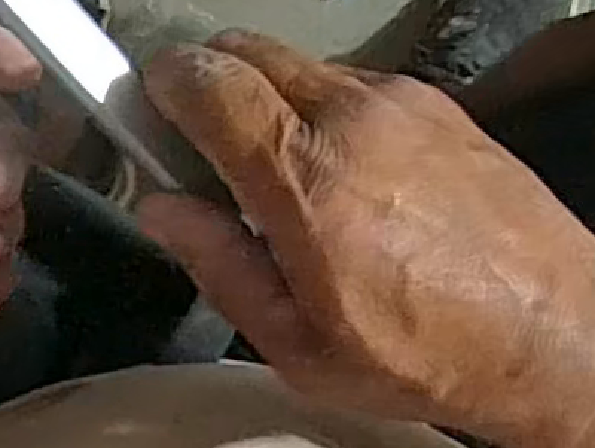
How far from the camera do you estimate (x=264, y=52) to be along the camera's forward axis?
256mm

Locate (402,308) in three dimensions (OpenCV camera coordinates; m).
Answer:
(0.025, 0.020, 0.230)

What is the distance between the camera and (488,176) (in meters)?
0.25

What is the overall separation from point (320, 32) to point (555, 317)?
665mm

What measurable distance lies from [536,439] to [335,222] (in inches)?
3.07

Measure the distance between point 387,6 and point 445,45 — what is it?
114 mm

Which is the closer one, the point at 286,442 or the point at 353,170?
the point at 353,170

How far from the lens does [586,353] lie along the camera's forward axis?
0.785ft

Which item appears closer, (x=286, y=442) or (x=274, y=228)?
(x=274, y=228)

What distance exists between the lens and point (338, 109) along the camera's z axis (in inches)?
9.22

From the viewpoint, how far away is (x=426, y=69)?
77.1 cm

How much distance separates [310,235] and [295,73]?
1.97 inches

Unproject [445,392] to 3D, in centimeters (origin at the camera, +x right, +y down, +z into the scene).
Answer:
(3.7, 4.2, 24.1)

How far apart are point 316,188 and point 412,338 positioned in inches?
1.76

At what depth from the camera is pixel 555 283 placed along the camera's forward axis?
0.797ft

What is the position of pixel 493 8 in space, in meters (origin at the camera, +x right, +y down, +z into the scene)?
(0.169, -0.189, 0.818)

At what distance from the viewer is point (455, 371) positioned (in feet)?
0.78

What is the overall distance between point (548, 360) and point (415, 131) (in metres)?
0.07

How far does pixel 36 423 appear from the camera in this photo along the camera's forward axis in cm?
37.6

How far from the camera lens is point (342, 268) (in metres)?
0.23
